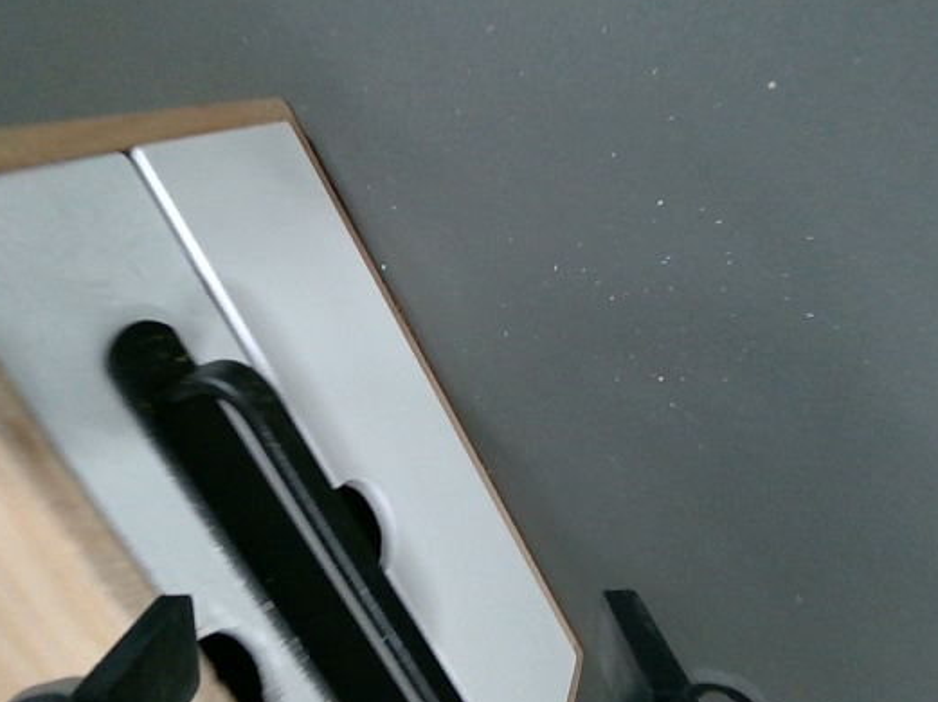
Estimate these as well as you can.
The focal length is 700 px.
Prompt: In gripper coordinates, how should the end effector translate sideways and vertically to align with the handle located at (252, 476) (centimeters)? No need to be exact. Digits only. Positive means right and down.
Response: -5, -3

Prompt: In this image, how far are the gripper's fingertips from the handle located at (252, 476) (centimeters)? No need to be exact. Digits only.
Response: 7

